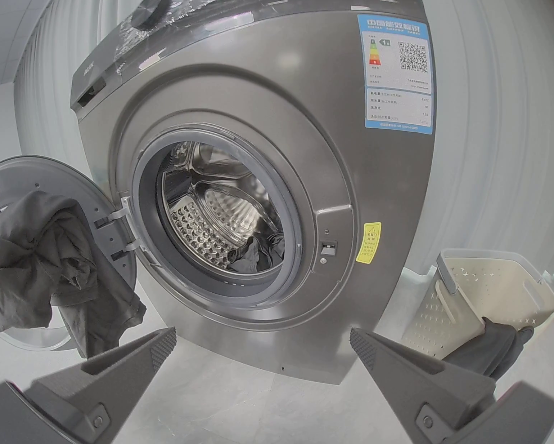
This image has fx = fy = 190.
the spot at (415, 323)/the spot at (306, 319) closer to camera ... The spot at (306, 319)
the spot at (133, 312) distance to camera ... 251mm
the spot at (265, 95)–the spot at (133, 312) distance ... 385mm
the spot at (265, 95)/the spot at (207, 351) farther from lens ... The spot at (207, 351)
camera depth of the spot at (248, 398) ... 383mm
